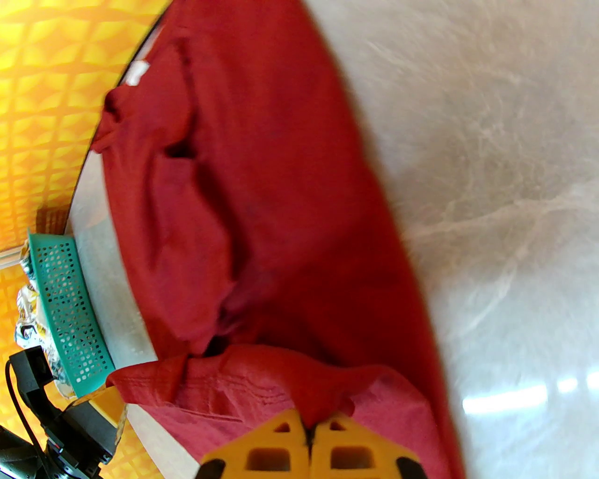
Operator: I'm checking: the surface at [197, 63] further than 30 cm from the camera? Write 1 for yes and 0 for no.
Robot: 0
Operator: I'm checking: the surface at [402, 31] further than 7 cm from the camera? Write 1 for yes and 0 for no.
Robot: 1
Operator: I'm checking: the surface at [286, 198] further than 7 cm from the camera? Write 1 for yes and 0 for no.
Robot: 1
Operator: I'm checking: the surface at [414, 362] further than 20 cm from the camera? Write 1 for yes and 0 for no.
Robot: 0
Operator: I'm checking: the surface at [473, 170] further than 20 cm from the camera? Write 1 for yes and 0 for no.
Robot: 0
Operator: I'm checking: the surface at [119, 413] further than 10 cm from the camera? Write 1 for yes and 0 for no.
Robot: 1
